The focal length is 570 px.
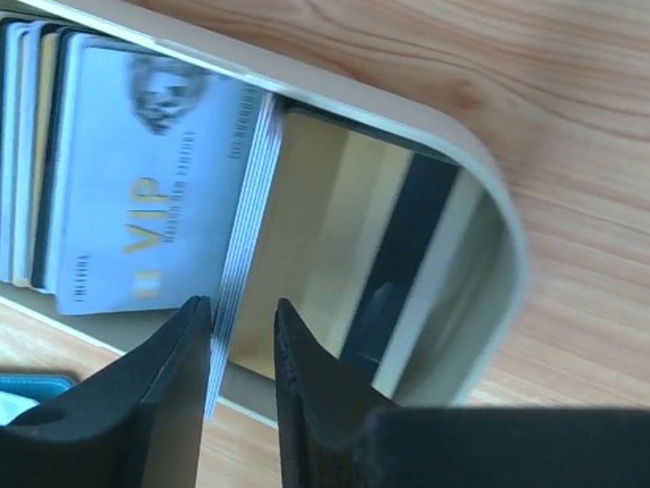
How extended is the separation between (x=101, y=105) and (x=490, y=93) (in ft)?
0.355

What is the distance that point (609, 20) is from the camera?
0.155 meters

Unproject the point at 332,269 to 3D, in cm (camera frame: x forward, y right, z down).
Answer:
(16.1, 0.2, 0.7)

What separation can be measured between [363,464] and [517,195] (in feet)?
0.506

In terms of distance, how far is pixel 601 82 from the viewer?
162 mm

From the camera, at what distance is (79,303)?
159 millimetres

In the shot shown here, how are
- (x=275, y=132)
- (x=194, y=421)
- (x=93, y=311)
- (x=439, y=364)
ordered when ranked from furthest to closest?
1. (x=439, y=364)
2. (x=93, y=311)
3. (x=275, y=132)
4. (x=194, y=421)

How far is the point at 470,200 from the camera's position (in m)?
0.145

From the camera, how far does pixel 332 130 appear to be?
144 millimetres

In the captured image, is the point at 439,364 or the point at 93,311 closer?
the point at 93,311

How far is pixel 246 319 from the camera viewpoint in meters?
0.171

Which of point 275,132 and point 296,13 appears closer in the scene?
point 275,132

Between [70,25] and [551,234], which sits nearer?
[70,25]

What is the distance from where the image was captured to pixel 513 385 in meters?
0.205

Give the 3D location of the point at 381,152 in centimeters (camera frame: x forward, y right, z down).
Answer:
(14.3, 1.3, -2.3)

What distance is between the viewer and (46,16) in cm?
14.6

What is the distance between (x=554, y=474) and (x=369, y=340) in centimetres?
13.6

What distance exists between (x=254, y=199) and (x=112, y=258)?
4.9 centimetres

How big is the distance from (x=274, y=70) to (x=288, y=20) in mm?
38

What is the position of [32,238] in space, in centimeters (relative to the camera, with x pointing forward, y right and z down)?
(16.6, -9.0, -0.2)

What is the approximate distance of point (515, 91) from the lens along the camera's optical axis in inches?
6.56

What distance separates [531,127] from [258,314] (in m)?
0.096

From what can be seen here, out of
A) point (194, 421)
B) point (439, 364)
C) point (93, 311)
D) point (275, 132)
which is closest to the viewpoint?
point (194, 421)
